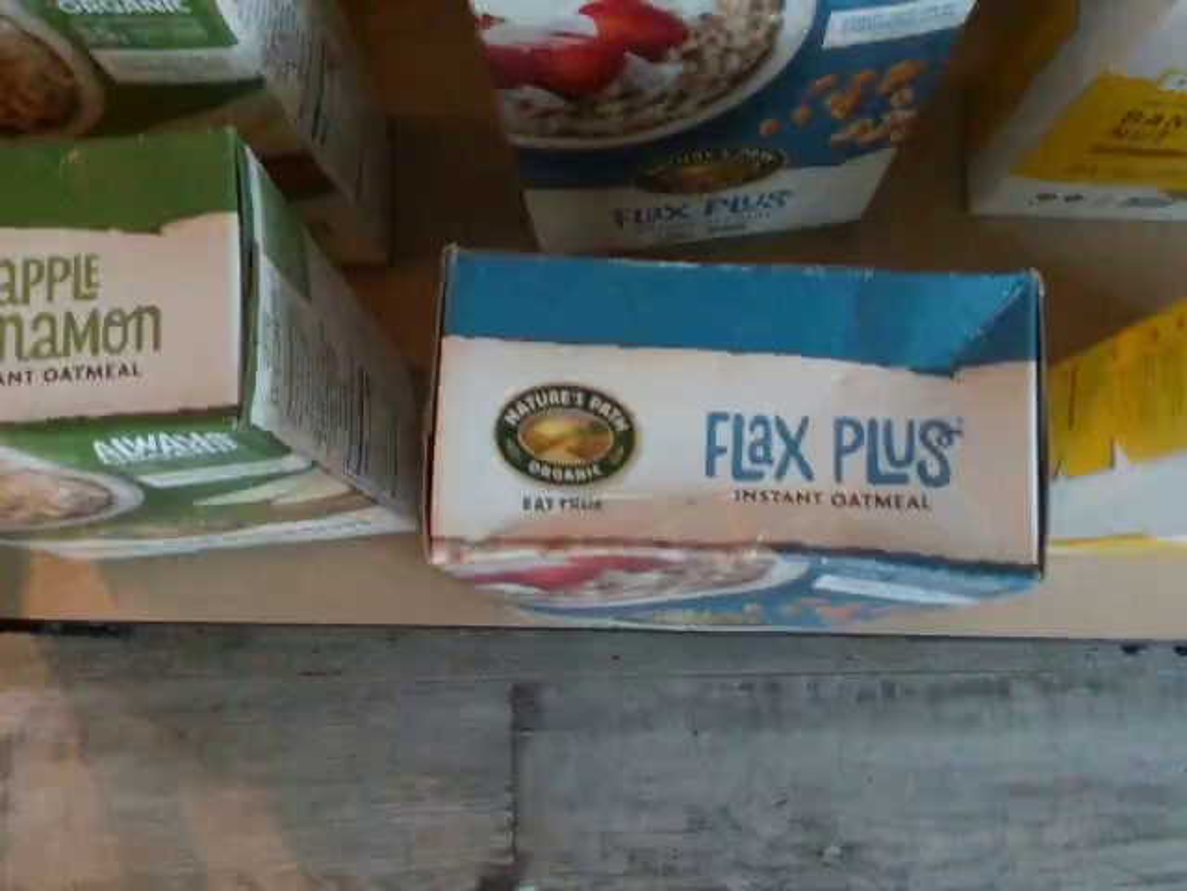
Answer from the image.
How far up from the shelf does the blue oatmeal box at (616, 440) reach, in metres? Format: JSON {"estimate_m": 0.204}
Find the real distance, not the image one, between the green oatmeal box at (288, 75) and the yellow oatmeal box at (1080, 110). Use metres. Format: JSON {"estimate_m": 0.237}
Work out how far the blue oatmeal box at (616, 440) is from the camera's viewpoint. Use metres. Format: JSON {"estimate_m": 0.232}
